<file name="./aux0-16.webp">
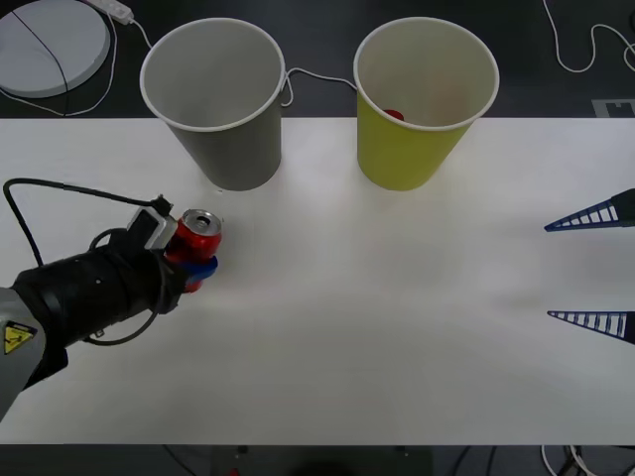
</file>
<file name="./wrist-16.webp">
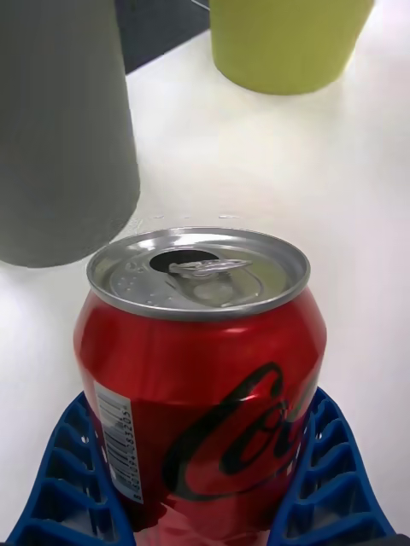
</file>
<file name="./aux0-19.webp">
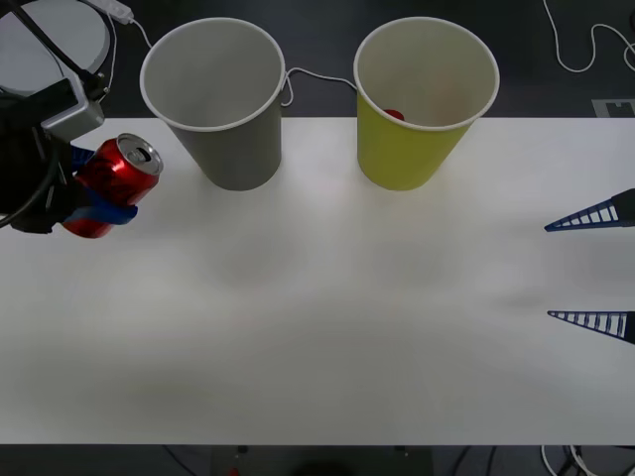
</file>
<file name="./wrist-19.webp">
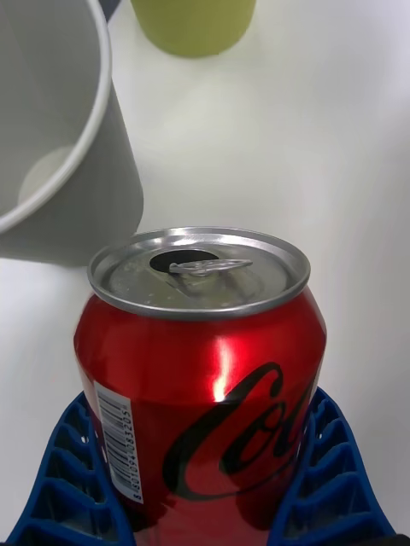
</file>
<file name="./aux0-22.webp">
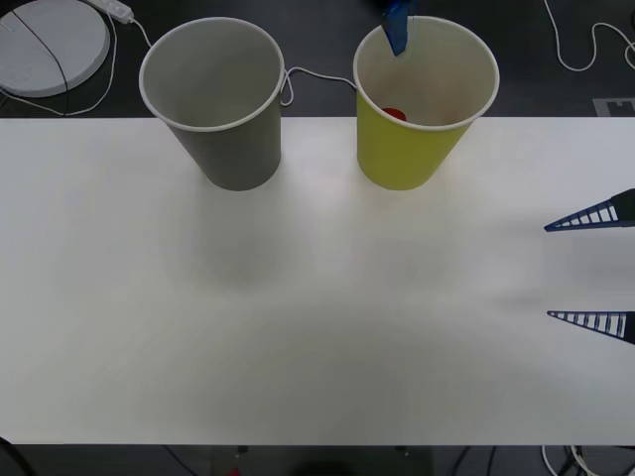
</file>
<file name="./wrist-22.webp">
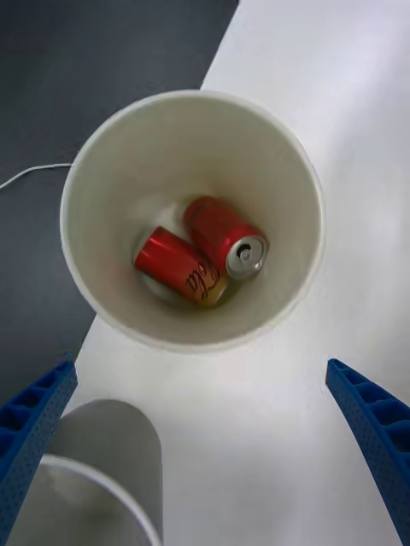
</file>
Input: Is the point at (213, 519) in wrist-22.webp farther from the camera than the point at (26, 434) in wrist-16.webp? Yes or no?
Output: Yes.
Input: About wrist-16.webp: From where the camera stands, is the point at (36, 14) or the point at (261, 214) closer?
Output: The point at (36, 14).
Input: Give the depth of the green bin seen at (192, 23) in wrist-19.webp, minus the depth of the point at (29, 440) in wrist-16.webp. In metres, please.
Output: 0.161 metres.
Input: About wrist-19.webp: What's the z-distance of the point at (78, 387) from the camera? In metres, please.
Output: 0.375 metres.
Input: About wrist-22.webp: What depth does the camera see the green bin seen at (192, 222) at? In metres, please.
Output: 0.441 metres.
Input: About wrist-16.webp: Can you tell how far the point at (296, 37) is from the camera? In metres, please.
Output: 0.310 metres.
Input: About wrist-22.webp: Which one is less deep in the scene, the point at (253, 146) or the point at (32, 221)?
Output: The point at (253, 146).
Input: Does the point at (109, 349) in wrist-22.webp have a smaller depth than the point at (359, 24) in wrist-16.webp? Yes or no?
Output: No.
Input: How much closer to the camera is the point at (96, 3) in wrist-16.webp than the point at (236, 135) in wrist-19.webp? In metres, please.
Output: 0.262 metres.
